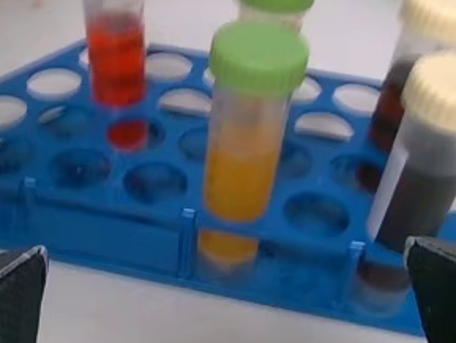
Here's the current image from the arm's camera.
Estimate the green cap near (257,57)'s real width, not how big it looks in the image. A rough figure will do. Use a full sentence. From the image, the width of the green cap near (257,57) is estimated at 3 cm.
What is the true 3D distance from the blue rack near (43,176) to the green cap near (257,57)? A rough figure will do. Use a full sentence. The estimated distance from the green cap near (257,57) to the blue rack near (43,176) is 11 cm.
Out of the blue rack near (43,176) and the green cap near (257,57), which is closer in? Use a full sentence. Between the green cap near (257,57) and the blue rack near (43,176), the nearer to the camera turns out to be the green cap.
